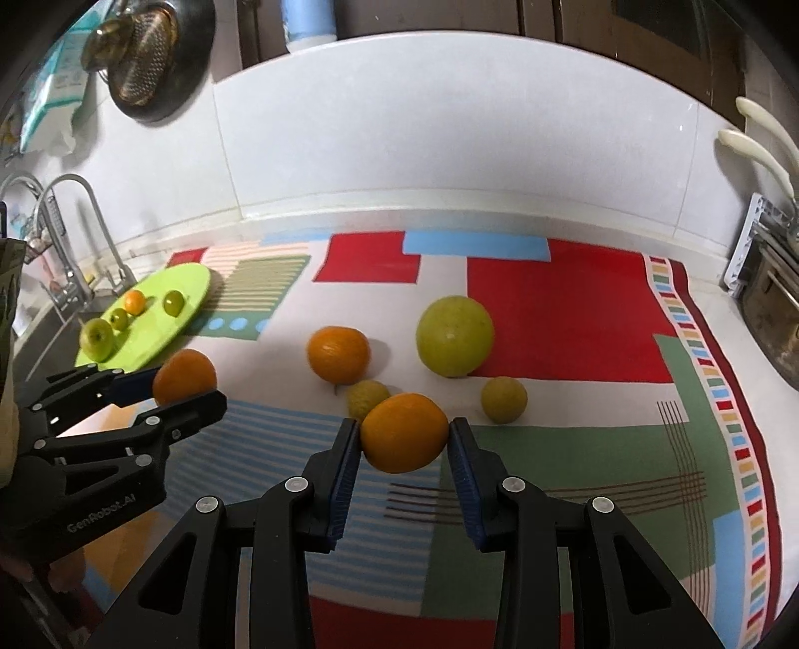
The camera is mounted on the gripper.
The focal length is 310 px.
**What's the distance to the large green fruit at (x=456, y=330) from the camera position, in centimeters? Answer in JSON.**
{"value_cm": 17.3}

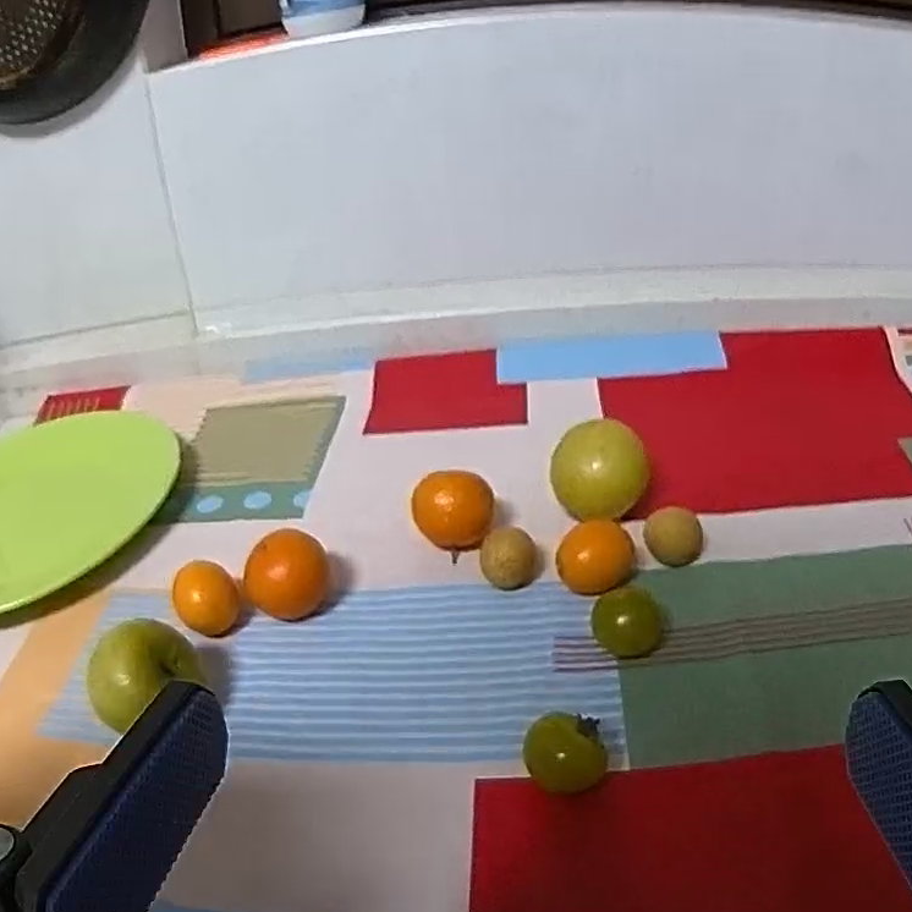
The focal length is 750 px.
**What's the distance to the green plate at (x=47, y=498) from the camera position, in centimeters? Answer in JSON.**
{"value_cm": 41.5}

